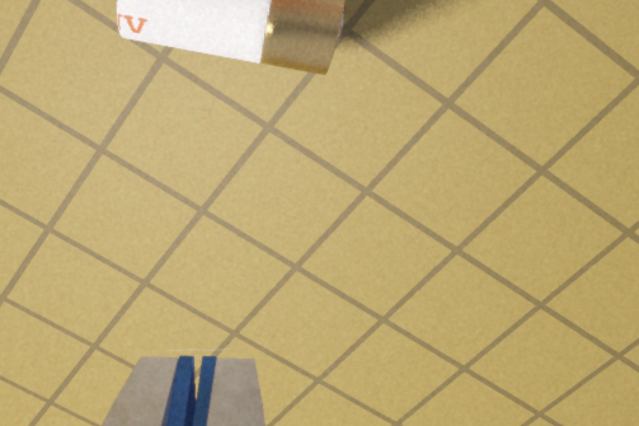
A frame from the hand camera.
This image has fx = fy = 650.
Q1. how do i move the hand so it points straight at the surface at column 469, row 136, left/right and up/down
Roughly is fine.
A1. Right: 67 mm, up: 3 mm.

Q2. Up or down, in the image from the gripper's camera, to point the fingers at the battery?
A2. Up.

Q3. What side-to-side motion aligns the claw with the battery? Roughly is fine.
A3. Right: 2 mm.

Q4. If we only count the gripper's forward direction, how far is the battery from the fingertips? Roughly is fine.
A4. ~65 mm.

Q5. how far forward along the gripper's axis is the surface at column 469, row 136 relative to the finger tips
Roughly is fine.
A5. ~89 mm.

